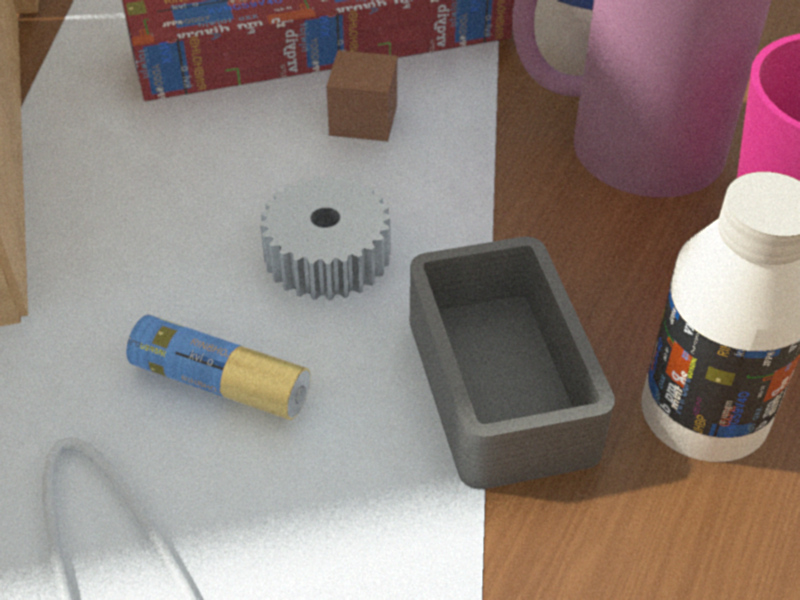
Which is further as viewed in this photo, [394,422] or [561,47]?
[561,47]

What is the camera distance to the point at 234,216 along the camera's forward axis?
513 millimetres

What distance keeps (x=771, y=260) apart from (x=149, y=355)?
0.230 m

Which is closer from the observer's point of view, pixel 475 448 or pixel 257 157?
pixel 475 448

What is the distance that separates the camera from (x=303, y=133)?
1.816ft

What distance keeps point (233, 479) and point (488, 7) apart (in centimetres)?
29.8

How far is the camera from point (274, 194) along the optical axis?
1.609 ft

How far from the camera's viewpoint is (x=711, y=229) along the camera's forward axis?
1.244ft

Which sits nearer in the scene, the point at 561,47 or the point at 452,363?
the point at 452,363

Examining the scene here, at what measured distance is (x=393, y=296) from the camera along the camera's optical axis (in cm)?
48.0

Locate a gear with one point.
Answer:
[326, 237]

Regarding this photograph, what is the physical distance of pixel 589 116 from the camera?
1.705ft

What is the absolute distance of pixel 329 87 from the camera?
0.531 m

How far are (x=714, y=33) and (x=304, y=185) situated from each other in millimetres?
182

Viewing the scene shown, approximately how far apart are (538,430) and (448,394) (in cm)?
3.7

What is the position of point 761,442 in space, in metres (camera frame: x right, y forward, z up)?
(0.136, 0.427, -0.054)

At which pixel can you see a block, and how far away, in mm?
(362,95), 531 mm

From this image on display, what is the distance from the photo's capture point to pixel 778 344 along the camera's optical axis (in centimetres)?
37.6

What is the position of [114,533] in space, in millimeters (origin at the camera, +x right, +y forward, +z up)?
(-101, 401, -83)
